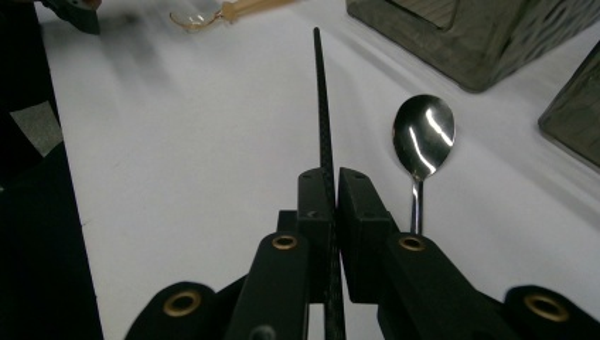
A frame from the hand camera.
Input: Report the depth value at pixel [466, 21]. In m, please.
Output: ~0.184 meters
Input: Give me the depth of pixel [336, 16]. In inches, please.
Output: ~11.2 inches
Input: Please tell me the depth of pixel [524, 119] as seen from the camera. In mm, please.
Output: ~191 millimeters
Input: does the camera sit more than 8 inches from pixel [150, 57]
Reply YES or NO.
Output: YES
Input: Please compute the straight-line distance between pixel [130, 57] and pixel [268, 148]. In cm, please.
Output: ~19.2 centimeters
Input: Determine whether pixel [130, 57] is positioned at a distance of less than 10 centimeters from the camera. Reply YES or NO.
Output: NO
